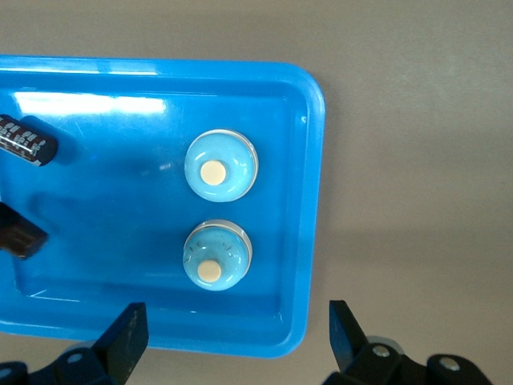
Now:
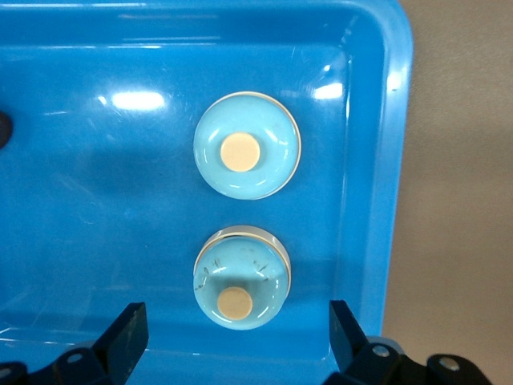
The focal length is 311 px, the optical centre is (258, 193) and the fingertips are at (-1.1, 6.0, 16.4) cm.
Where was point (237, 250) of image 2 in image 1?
[212, 236]
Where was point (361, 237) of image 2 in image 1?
[295, 227]
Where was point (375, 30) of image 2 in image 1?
[301, 96]
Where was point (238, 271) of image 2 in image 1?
[212, 250]
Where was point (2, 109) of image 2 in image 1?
[51, 132]
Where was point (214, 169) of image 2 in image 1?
[197, 182]
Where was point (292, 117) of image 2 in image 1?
[251, 147]
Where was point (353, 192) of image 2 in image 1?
[291, 197]
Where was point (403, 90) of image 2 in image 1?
[320, 134]
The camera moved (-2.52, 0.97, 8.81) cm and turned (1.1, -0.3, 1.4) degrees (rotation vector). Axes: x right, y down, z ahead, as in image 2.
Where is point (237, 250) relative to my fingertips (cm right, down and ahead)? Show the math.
In image 1: (212, 236)
Lens distortion: small
Without the rotation = (212, 236) rotated by (-1.1, 0.3, -1.4) degrees = (215, 243)
Shift in x = 215 - 237 = -22 px
Pixels from centre = 215 - 258 = -43 px
Depth = (focal length * move right - pixels from centre * move ahead) / shift = (311 * (-2.52) - (-43) * 8.81) / (-22) = (-783.72 - (-378.83)) / (-22) = -404.89 / (-22) = 18.4 cm
Right of the camera = (x - centre x) * depth / focal length = (237 - 258) * 18.4 / 311 = -1.2 cm
Down from the camera = (y - centre y) * depth / focal length = (250 - 193) * 18.4 / 311 = 3.4 cm
From the fingertips = (right, down, depth) - fingertips = (-1.2, 3.4, 18.4) - (-1.1, 6.0, 16.4) = (-0.1, -2.6, 2.0) cm
If I closed now, would that point be between the fingertips? no
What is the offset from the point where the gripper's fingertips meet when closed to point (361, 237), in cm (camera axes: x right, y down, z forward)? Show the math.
In image 1: (295, 227)
Lens distortion: small
Without the rotation = (295, 227) rotated by (-1.1, 0.3, -1.4) degrees = (298, 232)
Shift in x = 298 - 361 = -63 px
Pixels from centre = 298 - 258 = 40 px
Depth = (focal length * move right - pixels from centre * move ahead) / shift = (311 * (-2.52) - 40 * 8.81) / (-63) = (-783.72 - 352.4) / (-63) = -1136.12 / (-63) = 18.0 cm
Right of the camera = (x - centre x) * depth / focal length = (361 - 258) * 18.0 / 311 = 6.0 cm
Down from the camera = (y - centre y) * depth / focal length = (237 - 193) * 18.0 / 311 = 2.5 cm
From the fingertips = (right, down, depth) - fingertips = (6.0, 2.5, 18.0) - (-1.1, 6.0, 16.4) = (7.1, -3.5, 1.6) cm
If I closed now, would that point be between the fingertips? no
